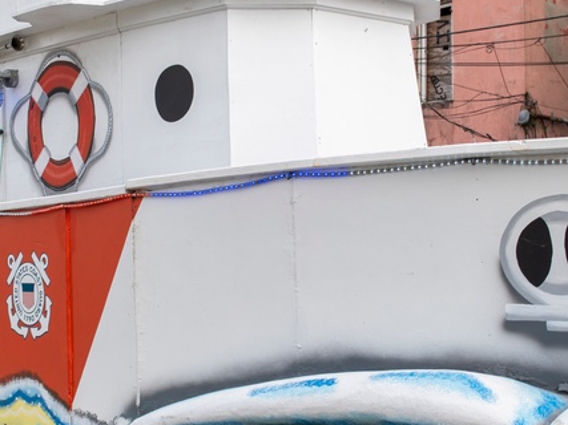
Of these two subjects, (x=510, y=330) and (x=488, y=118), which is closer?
(x=510, y=330)

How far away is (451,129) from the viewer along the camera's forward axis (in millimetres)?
21961

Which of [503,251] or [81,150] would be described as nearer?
[503,251]

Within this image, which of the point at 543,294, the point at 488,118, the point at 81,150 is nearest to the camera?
the point at 543,294

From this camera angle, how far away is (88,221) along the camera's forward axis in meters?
4.66

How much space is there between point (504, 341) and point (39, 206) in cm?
231

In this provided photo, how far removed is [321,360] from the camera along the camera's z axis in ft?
12.7

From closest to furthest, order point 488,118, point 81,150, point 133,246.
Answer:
point 133,246, point 81,150, point 488,118

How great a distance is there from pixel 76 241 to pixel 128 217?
38 centimetres

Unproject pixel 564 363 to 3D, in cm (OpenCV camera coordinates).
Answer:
(84, 46, 343)

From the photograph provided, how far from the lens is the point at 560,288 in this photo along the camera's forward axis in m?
3.47

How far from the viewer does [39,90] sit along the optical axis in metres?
6.02

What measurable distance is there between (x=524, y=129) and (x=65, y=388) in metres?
17.7

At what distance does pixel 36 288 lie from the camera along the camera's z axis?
494 cm

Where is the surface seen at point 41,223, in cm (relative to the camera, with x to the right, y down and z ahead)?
(-108, 5, 490)

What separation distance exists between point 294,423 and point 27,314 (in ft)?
5.51

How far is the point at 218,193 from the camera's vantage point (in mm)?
4188

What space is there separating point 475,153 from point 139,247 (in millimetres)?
1482

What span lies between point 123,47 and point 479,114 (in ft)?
54.6

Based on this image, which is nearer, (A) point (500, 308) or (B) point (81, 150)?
(A) point (500, 308)

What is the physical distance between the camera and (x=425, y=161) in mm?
3695

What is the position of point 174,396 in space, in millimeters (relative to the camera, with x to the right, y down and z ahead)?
(-421, 710, 4249)

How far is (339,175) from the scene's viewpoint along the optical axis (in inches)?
153
